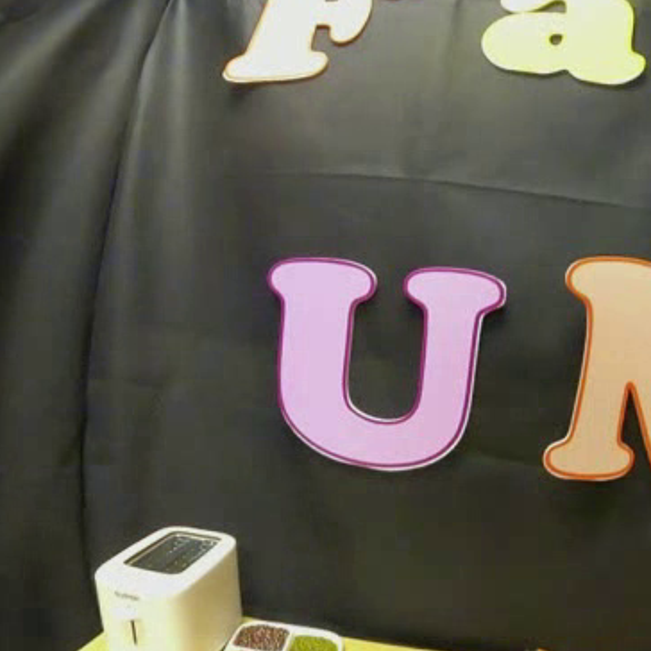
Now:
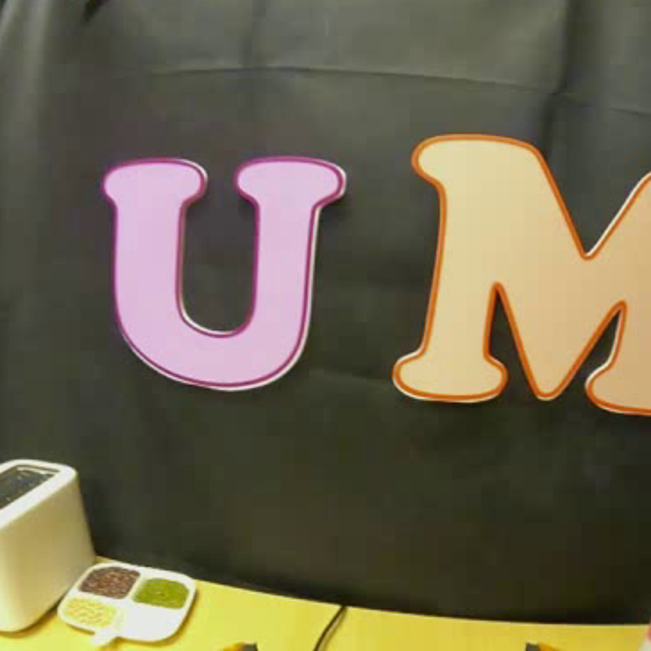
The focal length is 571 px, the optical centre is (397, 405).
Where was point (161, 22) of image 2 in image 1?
[320, 122]
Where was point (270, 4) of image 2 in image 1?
[423, 115]
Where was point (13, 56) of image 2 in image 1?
[157, 130]
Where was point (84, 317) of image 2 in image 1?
[236, 396]
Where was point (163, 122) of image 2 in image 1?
[328, 222]
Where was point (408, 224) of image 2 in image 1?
[555, 330]
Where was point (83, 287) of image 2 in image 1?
[235, 368]
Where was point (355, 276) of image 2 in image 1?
[508, 374]
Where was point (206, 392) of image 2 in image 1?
[368, 471]
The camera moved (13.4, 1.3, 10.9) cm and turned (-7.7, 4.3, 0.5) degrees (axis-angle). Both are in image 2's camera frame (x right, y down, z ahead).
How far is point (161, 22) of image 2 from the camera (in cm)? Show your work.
Match in image 1: (320, 122)
Lens distortion: too large to triangulate
Estimated depth ~ 52.9 cm
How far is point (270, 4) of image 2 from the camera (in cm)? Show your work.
Match in image 1: (423, 115)
Lens distortion: too large to triangulate
Estimated depth ~ 51.3 cm
